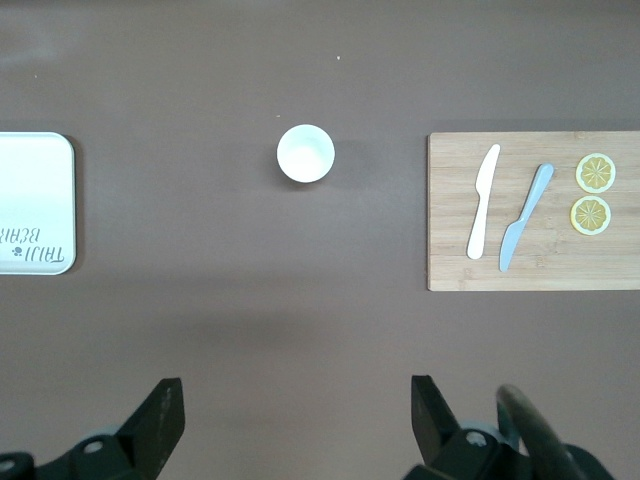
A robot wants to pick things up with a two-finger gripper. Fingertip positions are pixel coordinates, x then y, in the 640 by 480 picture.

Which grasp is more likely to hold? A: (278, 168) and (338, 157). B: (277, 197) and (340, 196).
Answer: A

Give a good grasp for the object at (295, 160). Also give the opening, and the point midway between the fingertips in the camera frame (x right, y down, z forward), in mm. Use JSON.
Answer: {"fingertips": [[278, 169], [337, 149]], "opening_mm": 90, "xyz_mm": [-21, -118, 558]}

